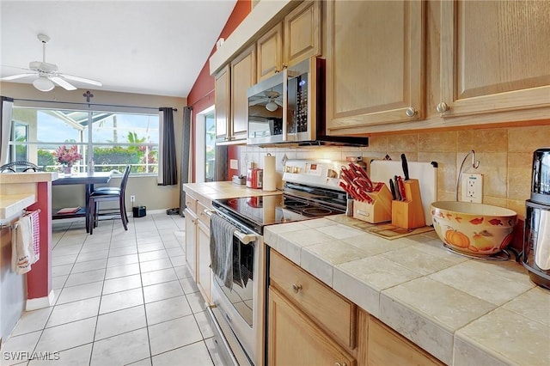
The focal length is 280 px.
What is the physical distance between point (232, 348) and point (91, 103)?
4993 mm

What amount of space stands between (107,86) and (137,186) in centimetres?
183

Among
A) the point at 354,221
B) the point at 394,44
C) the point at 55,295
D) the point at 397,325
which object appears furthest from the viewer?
the point at 55,295

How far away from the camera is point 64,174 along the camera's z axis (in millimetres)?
4426

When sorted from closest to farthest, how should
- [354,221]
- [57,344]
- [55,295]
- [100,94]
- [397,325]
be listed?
[397,325] → [354,221] → [57,344] → [55,295] → [100,94]

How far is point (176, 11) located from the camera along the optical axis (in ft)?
10.6

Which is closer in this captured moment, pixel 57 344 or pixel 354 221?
pixel 354 221

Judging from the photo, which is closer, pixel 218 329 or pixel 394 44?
pixel 394 44

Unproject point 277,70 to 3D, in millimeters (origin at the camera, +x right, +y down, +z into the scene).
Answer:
(14, -706, 1748)

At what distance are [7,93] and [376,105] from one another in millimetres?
5688

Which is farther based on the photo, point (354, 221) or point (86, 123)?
point (86, 123)

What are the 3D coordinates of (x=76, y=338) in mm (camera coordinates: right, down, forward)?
(-1287, 1003, 1796)

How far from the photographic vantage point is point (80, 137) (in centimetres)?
494

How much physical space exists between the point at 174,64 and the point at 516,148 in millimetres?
4451

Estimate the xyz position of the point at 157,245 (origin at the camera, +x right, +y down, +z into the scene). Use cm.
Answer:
(-154, 82, 365)

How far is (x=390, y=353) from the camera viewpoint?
66cm

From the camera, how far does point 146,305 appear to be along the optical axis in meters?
2.20

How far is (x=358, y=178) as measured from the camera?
4.27ft

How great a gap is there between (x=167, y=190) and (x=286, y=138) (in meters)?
4.63

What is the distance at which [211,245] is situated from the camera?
1705mm

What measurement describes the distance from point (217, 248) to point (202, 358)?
2.18 feet

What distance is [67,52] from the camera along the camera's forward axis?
3617 millimetres

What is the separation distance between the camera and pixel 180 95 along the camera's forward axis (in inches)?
215
